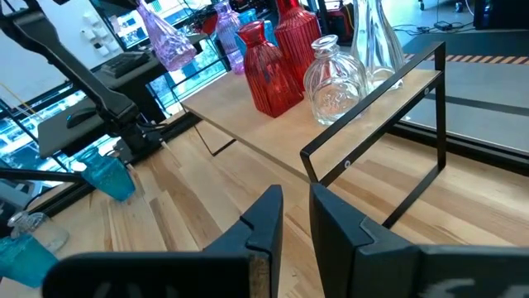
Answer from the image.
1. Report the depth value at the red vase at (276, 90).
33.8 centimetres from the camera.
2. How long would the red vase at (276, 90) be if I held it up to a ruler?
Looks like 11.4 centimetres.
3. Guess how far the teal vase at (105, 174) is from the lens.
Roughly 57.0 centimetres from the viewpoint.
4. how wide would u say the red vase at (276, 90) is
That'd be about 5.3 centimetres.
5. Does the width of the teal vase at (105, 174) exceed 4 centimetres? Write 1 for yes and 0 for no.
1
